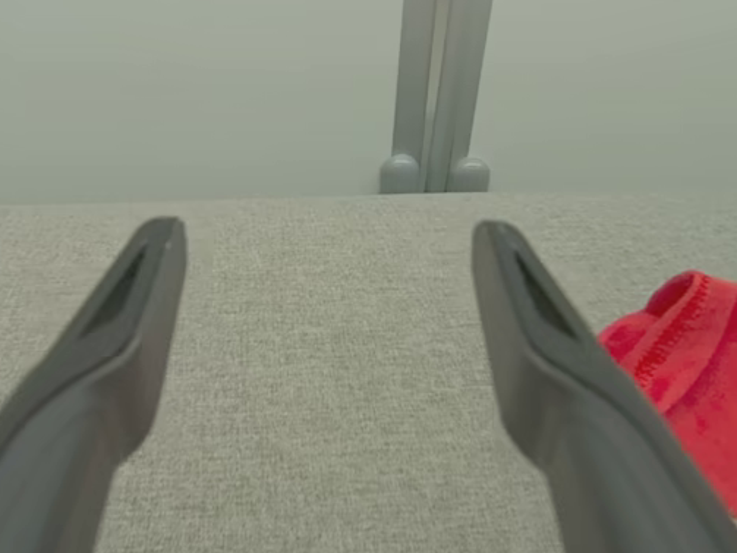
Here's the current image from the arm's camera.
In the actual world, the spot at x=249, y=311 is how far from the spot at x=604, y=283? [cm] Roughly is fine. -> About 16cm
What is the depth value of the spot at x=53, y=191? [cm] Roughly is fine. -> About 68cm
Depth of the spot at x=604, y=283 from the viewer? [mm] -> About 328mm
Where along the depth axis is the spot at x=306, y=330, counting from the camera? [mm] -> About 287mm
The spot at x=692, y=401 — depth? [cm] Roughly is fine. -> About 25cm
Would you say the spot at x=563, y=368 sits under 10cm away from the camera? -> Yep
